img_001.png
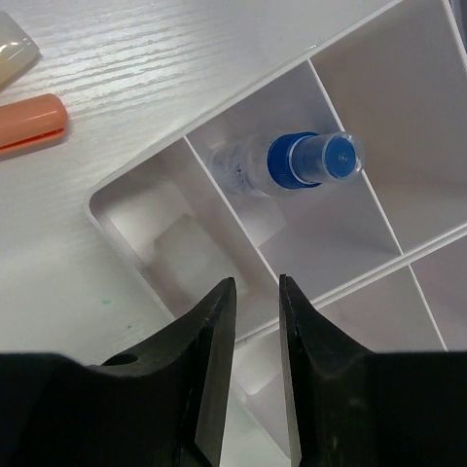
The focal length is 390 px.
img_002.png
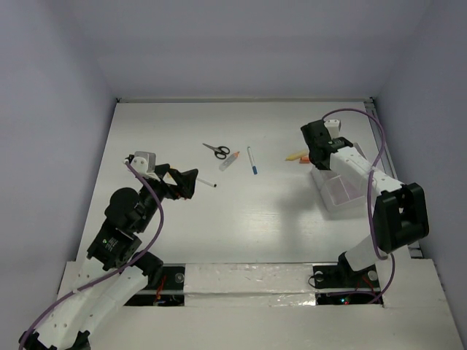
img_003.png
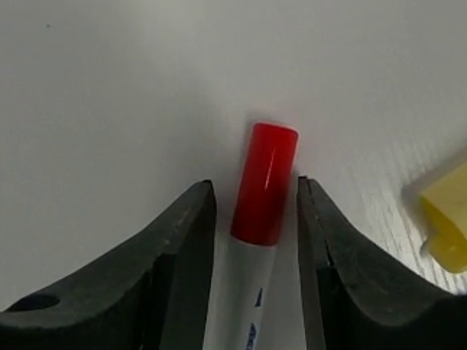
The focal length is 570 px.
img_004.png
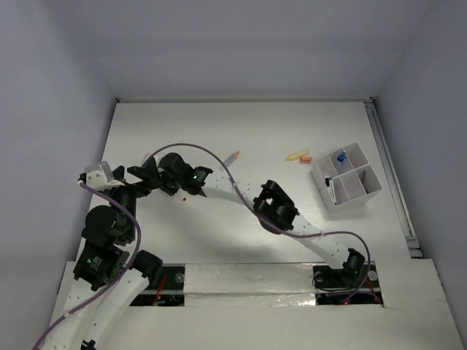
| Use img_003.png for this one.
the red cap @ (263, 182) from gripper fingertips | 0.2 inches |
